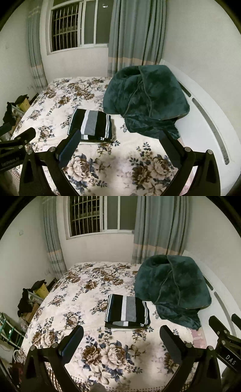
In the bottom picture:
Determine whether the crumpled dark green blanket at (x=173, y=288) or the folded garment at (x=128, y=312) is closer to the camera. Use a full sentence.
Between the crumpled dark green blanket at (x=173, y=288) and the folded garment at (x=128, y=312), the one that comes first in depth is the folded garment.
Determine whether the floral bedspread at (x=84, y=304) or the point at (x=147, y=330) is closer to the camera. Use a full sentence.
Between the floral bedspread at (x=84, y=304) and the point at (x=147, y=330), the one that comes first in depth is the point at (x=147, y=330).
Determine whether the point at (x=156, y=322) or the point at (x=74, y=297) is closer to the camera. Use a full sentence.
Between the point at (x=156, y=322) and the point at (x=74, y=297), the one that comes first in depth is the point at (x=156, y=322).
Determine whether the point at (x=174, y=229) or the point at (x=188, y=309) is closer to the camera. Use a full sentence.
Between the point at (x=174, y=229) and the point at (x=188, y=309), the one that comes first in depth is the point at (x=188, y=309).
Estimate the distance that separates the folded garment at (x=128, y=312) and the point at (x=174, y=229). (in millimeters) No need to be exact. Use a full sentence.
The real-world distance between the folded garment at (x=128, y=312) and the point at (x=174, y=229) is approximately 1467mm.
